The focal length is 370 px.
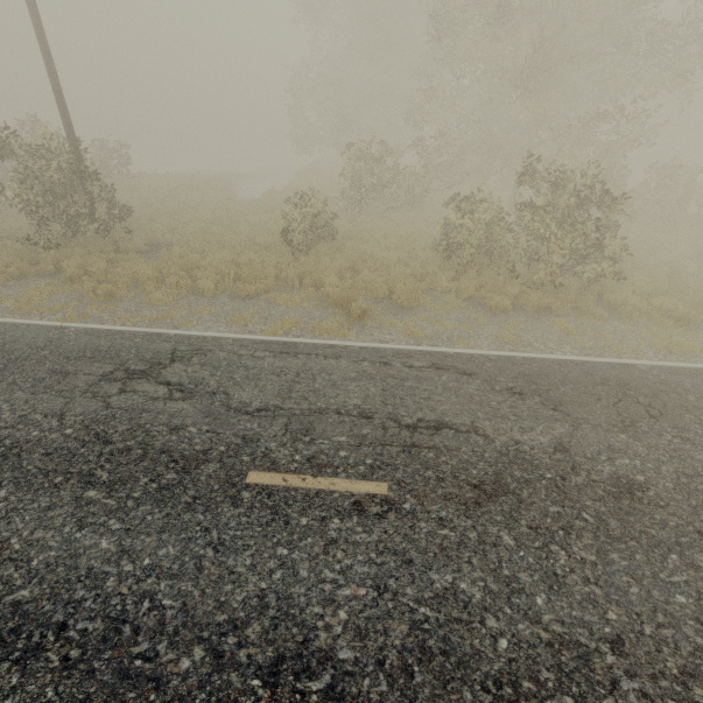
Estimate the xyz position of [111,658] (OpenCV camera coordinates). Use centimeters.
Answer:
(-202, 258, 313)

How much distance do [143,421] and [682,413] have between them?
842 cm

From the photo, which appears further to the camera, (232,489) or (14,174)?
(14,174)

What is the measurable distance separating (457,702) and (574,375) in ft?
18.5

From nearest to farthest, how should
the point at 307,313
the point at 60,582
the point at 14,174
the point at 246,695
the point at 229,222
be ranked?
1. the point at 246,695
2. the point at 60,582
3. the point at 307,313
4. the point at 14,174
5. the point at 229,222

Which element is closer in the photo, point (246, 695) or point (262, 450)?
point (246, 695)

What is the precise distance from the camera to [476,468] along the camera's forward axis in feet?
16.1

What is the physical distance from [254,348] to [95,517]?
12.9 feet

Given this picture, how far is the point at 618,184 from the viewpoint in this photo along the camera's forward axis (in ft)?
56.1

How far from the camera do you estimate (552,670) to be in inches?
124

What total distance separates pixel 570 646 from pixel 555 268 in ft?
28.0

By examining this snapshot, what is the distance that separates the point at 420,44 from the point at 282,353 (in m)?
29.1

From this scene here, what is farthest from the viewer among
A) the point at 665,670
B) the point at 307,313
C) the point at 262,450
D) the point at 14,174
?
the point at 14,174

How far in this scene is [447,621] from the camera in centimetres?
341

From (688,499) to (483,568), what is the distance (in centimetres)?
293

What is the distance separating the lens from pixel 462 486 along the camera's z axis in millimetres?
4656

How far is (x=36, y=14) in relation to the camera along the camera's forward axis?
10351 mm

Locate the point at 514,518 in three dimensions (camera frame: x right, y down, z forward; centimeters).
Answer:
(188, 193, 431)

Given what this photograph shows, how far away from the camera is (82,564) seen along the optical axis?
3741 millimetres

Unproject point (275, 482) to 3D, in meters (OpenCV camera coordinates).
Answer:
(-0.94, 1.62, 4.63)

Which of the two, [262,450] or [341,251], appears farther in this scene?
[341,251]

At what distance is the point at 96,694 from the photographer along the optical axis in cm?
294

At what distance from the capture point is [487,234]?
38.0 ft
